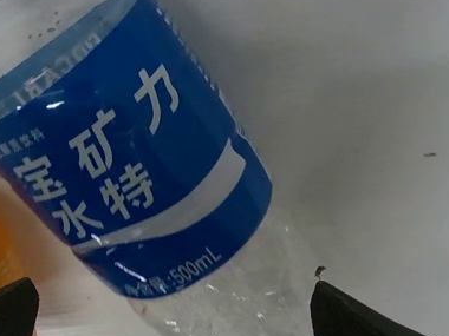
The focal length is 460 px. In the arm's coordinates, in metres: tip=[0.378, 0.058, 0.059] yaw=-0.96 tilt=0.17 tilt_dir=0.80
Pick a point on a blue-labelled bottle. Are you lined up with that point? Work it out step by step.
Blue-labelled bottle: at (92, 110)
Where the gripper would land: (180, 195)
Offset right in the picture ≈ -0.016 m
Offset up in the picture ≈ 0.065 m
Picture right, in the arm's axes = (cos(yaw), sin(yaw)) = (cos(-0.96), sin(-0.96)) = (0.574, -0.819)
Picture up, in the arm's axes = (-sin(yaw), cos(yaw)) = (0.819, 0.574)
Move = offset right · picture right + offset up · picture up = -0.016 · (0.574, -0.819) + 0.065 · (0.819, 0.574) = (0.044, 0.050) m
Goal = tip + move = (0.378, 0.058) + (0.044, 0.050) = (0.422, 0.108) m
Length of the move = √(0.044² + 0.050²) = 0.067 m
Lined up (within 0.02 m)? 0.067 ≥ 0.02, so no
